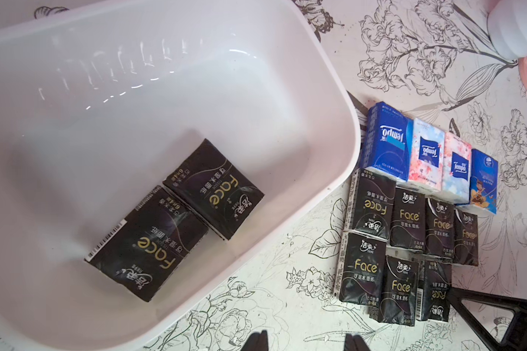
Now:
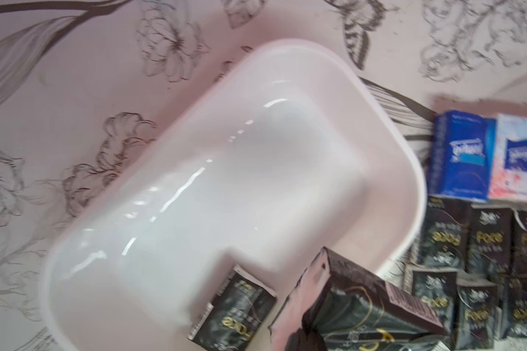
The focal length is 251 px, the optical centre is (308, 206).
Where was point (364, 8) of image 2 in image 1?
[318, 15]
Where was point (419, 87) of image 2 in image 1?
[356, 86]
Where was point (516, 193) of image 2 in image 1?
[428, 181]
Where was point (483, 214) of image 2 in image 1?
[405, 194]
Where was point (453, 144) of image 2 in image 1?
[382, 127]
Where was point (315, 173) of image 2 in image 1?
[262, 126]
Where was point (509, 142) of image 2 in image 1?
[422, 139]
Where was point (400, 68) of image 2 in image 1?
[343, 67]
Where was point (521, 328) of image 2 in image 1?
[437, 309]
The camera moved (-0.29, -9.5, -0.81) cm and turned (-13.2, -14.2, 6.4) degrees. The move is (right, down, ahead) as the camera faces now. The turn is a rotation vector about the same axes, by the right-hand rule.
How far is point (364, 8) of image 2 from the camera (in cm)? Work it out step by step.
In image 1: (318, 15)
Lens distortion: small, but non-square pixels can throw off triangulation
Depth by eye ≈ 23.0 cm
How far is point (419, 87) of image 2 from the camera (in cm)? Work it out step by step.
In image 1: (356, 86)
Lens distortion: small, but non-square pixels can throw off triangulation
Depth by eye ≈ 24.4 cm
